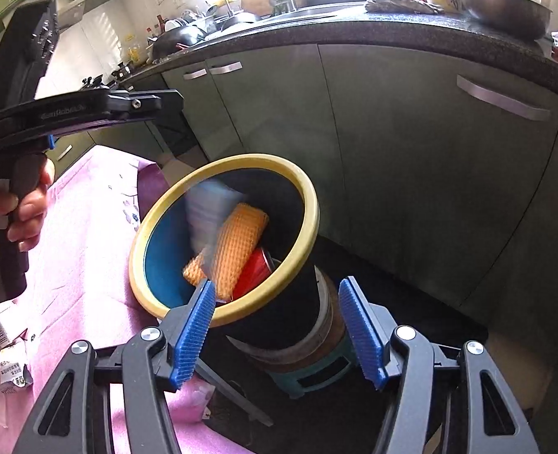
pink cloth position in the image ... [82, 259]
blurred wrapper pixel ... [206, 210]
